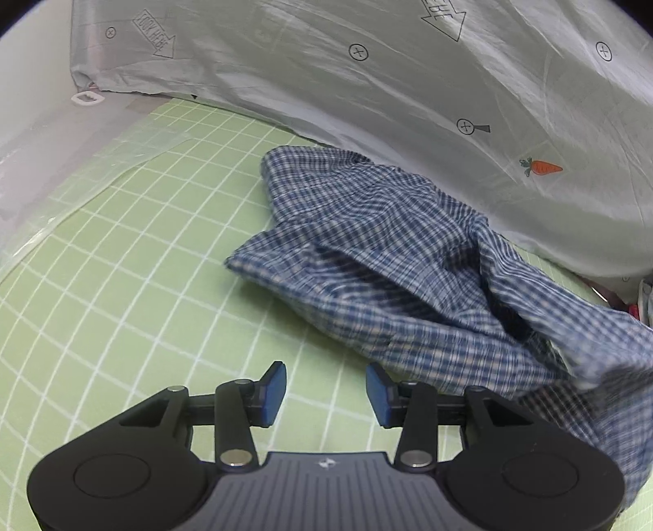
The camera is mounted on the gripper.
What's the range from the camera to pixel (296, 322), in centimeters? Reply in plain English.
That's 27.1cm.
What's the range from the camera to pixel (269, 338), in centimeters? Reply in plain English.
That's 25.6cm.
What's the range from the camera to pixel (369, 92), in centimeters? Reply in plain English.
That's 37.5cm.
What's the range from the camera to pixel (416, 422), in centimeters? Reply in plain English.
That's 7.4cm.
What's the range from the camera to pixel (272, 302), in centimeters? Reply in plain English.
That's 27.5cm.
